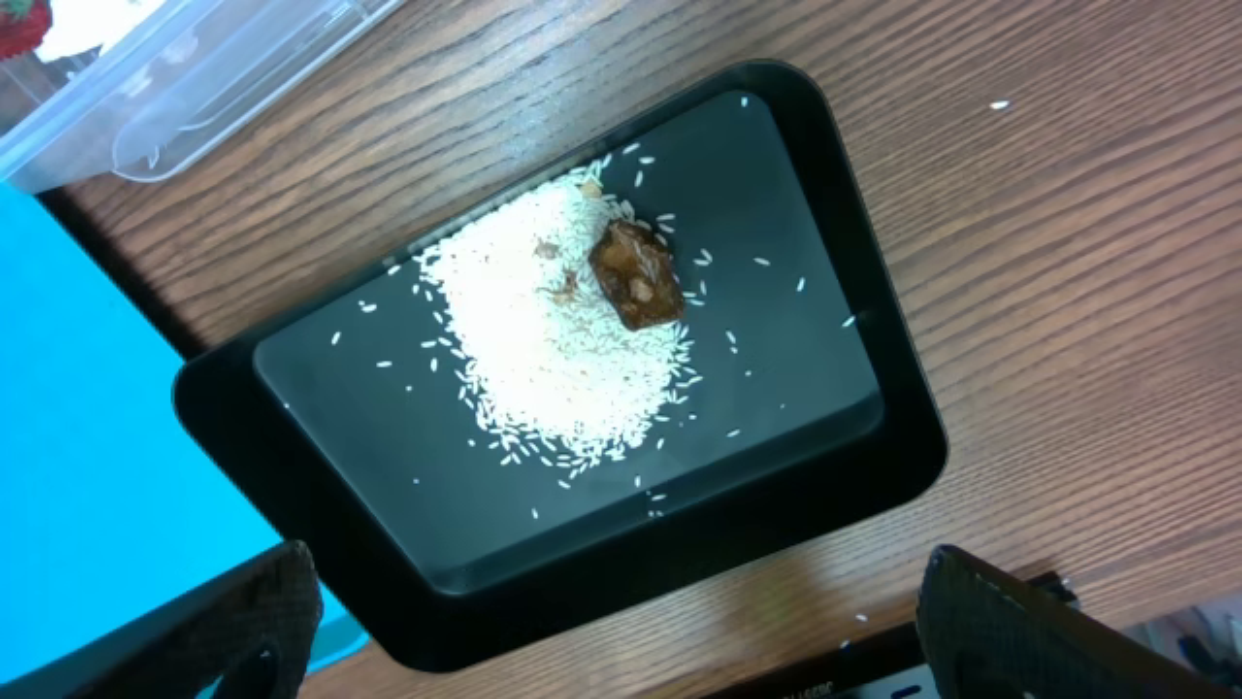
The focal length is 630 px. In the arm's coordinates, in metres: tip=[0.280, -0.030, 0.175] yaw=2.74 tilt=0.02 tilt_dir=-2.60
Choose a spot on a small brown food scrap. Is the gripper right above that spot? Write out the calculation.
Small brown food scrap: pixel (631, 261)
Going straight down, the gripper lands at: (614, 270)
Error right in the picture ≈ 0.007 m
Error up in the picture ≈ 0.004 m
Picture right, in the arm's axes = (cos(yaw), sin(yaw)) = (cos(2.74), sin(2.74)) = (-0.920, 0.391)
Picture up, in the arm's axes = (-sin(yaw), cos(yaw)) = (-0.391, -0.920)
Move = error right × picture right + error up × picture up = 0.007 × (-0.920, 0.391) + 0.004 × (-0.391, -0.920) = (-0.008, -0.001) m
Goal = tip + move = (0.280, -0.030) + (-0.008, -0.001) = (0.272, -0.031) m
Length of the move = √((-0.008)² + (-0.001)²) = 0.008 m
Lined up (within 0.02 m)? 0.008 < 0.02, so yes
